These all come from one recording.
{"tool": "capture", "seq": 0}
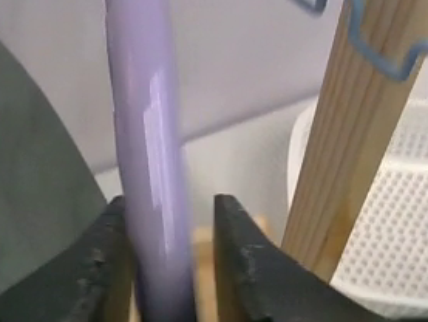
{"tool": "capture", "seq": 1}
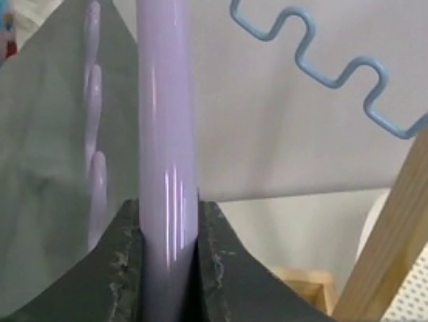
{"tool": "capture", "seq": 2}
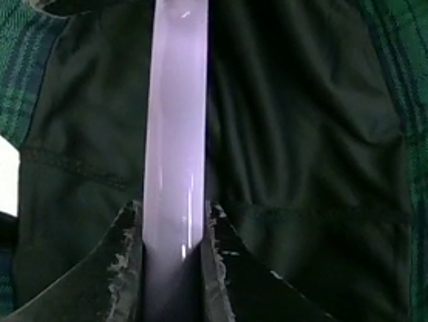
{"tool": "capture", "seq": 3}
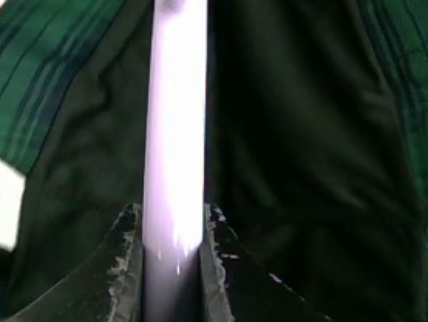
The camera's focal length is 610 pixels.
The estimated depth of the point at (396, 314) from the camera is 9.4 in.
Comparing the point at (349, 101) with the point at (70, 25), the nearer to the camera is the point at (70, 25).
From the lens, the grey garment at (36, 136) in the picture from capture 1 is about 13.2 in away.
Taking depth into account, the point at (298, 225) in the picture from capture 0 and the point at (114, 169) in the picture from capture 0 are 14.1 in apart.
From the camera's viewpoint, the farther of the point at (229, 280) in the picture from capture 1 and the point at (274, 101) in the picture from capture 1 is the point at (274, 101) in the picture from capture 1.
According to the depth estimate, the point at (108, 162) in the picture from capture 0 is 27.6 in from the camera.
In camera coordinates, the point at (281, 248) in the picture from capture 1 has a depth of 31.3 in.
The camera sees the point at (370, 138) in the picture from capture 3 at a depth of 10.0 in.
